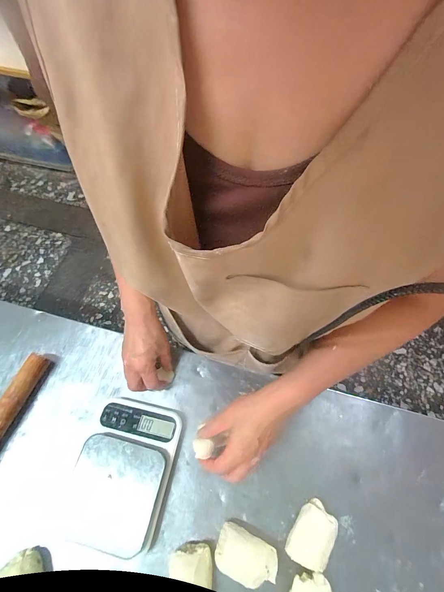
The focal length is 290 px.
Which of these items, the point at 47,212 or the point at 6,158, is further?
the point at 6,158

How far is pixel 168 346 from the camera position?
447mm

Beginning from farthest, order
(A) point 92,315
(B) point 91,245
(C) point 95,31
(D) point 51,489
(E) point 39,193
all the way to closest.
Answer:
(E) point 39,193
(B) point 91,245
(A) point 92,315
(D) point 51,489
(C) point 95,31

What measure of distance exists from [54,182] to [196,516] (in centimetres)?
209.8

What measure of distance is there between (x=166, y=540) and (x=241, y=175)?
465mm

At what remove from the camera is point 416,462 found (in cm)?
43.7

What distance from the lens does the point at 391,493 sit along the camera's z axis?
417 mm

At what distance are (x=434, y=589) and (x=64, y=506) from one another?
1.653 ft

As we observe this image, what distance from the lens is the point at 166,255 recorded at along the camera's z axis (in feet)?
0.751

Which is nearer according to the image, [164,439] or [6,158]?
[164,439]

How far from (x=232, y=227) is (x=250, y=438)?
26.7 centimetres

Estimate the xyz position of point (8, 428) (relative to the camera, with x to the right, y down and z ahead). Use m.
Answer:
(-0.327, 0.203, 0.440)

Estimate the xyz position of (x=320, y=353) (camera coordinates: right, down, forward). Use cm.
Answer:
(11.0, 6.4, 32.3)

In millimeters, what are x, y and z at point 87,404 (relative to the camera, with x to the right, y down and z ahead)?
(-222, 178, 472)

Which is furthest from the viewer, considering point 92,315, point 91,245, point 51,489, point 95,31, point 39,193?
point 39,193

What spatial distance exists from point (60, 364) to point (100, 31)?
0.491 meters

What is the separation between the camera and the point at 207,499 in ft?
1.346

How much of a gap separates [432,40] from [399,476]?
1.701ft

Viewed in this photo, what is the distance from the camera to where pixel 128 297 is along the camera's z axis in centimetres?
42.2

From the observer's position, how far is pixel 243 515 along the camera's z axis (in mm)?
402

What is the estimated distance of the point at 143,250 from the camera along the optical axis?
0.222 metres

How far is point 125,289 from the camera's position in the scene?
419mm

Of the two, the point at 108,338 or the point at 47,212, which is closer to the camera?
the point at 108,338
